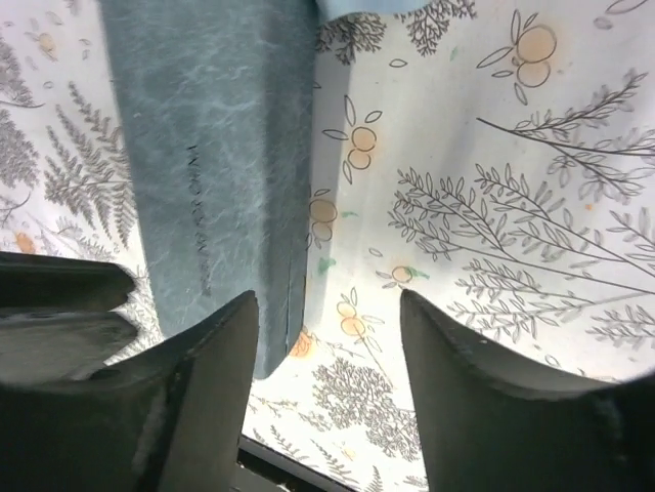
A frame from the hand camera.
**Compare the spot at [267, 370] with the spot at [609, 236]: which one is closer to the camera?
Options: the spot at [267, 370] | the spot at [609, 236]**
the spot at [609, 236]

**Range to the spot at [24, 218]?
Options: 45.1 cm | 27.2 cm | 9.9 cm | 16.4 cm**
27.2 cm

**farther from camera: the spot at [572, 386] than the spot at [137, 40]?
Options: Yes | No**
No

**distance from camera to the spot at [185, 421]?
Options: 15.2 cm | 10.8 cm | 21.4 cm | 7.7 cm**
7.7 cm

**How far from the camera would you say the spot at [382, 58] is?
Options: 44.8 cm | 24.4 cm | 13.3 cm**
13.3 cm

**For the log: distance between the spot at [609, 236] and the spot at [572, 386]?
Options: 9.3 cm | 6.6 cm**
9.3 cm

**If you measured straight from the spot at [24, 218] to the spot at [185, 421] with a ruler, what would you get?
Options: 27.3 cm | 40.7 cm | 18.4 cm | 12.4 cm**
27.3 cm

